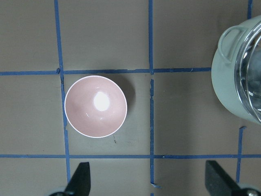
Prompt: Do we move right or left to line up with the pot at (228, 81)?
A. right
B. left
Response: A

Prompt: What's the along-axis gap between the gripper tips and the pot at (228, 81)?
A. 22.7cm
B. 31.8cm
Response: A

